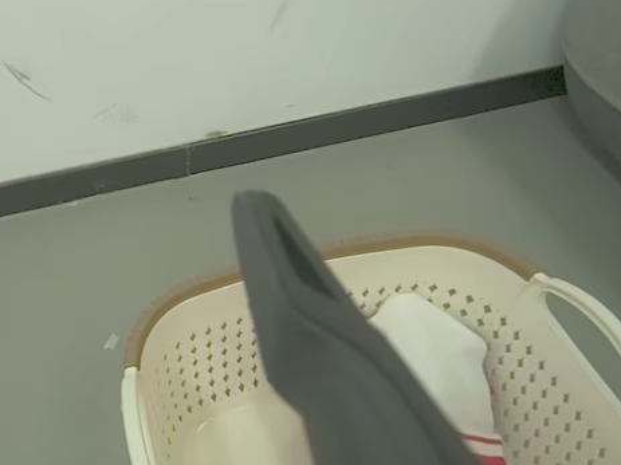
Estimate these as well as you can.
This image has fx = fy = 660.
Which is the more distant of the spot at pixel (55, 433) and the spot at pixel (553, 141)?
the spot at pixel (553, 141)
Checking: how far is the spot at pixel (370, 6) from the spot at pixel (362, 458)?
647 mm
Of the spot at pixel (370, 6) and the spot at pixel (362, 458), which is a longer way from the camera?
the spot at pixel (370, 6)
distance camera the spot at pixel (303, 93)
730 mm
